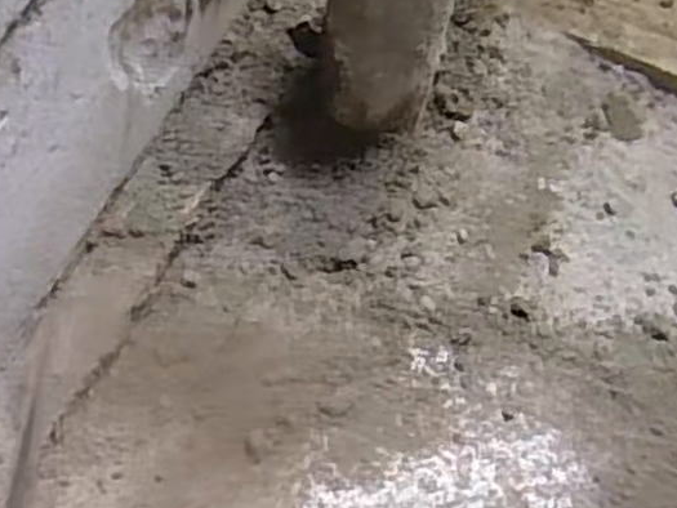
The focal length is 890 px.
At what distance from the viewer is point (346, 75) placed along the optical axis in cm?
63.7

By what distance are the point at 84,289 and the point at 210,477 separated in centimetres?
14.5

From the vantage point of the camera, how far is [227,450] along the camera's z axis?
57.2 cm

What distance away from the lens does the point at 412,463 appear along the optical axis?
0.589m

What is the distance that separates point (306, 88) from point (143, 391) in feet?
0.884

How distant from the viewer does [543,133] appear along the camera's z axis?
73.7 cm

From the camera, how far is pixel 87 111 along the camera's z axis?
19.19 inches

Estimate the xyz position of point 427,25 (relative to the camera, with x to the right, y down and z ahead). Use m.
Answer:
(0.060, -0.155, 0.599)

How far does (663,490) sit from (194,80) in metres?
0.418

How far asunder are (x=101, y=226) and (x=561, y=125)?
1.273 ft

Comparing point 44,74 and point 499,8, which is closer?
point 44,74

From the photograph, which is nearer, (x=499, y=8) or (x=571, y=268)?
(x=571, y=268)

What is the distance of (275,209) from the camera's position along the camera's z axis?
0.662 metres

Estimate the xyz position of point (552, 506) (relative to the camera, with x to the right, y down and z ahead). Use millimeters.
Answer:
(136, 161, 586)

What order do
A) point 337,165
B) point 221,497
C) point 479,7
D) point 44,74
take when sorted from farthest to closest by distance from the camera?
point 479,7
point 337,165
point 221,497
point 44,74

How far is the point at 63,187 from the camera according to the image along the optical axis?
1.657ft

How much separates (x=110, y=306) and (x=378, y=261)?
0.647ft

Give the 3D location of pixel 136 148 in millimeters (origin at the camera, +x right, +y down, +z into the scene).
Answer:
(-134, -69, 578)

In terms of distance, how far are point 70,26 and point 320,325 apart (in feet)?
0.932

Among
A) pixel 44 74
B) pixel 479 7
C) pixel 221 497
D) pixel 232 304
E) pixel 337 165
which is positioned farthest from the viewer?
pixel 479 7

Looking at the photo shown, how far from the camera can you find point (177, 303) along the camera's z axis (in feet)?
1.988

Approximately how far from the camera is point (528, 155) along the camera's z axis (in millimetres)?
726

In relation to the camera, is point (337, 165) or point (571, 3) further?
point (571, 3)
